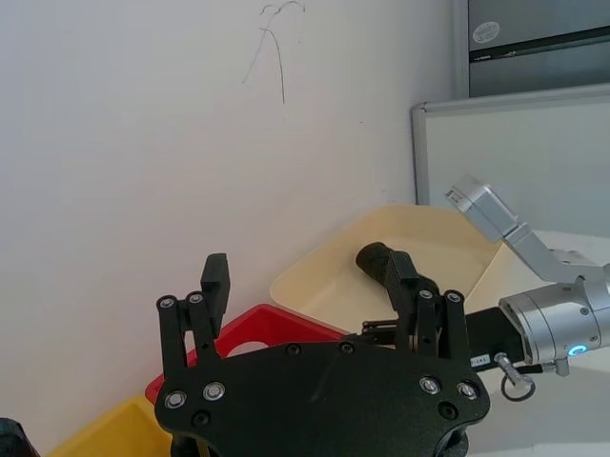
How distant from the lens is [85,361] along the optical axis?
0.407 m

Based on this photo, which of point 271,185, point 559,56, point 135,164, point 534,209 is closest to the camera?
point 135,164

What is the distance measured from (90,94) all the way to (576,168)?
2.835ft

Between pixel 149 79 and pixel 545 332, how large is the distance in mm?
460

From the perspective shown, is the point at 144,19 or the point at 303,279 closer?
the point at 144,19

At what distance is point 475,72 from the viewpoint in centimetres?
118.1

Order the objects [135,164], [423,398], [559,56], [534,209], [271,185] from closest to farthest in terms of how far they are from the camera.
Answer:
[423,398]
[135,164]
[271,185]
[534,209]
[559,56]

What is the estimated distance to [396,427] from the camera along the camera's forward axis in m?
0.100

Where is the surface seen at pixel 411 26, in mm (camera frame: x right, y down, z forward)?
(255, -486, 885)

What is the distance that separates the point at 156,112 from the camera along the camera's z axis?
43.1cm

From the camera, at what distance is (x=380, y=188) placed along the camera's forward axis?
87.6cm

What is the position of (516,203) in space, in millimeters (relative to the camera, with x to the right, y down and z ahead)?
(482, -61, 848)

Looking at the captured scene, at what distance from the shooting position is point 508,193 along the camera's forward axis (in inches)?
33.45

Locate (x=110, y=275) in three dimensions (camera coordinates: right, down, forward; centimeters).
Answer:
(-21.9, 5.1, 42.0)

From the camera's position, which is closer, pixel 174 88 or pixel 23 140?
pixel 23 140

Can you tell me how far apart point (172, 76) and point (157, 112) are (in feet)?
0.154

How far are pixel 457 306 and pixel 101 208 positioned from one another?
0.382 meters

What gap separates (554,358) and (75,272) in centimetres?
45.8

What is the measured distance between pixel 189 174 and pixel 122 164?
0.088 m

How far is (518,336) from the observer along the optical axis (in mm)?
311

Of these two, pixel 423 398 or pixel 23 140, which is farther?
pixel 23 140

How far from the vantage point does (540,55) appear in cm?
108.2

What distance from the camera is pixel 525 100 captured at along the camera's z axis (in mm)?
767
